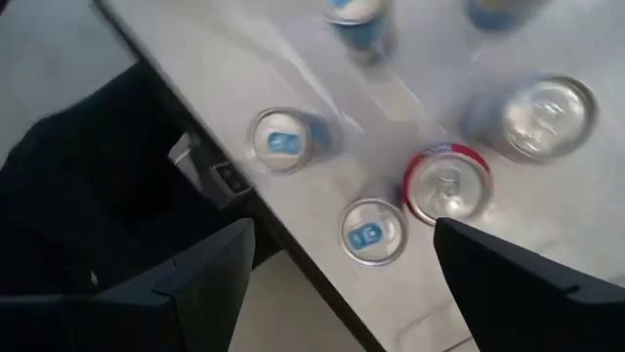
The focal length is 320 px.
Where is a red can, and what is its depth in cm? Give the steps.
Position in the image: (446, 183)
Opposite edges: (403, 191), (490, 175)
Apparent span = √((490 - 403)² + (191 - 175)²) = 88 px
True span ≈ 8.9 cm
Distance from the camera = focal length · true span / apparent span = 320 · 8.9 / 88 = 32.4 cm
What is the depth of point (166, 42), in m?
0.402
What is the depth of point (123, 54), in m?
0.424
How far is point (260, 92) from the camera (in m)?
0.377
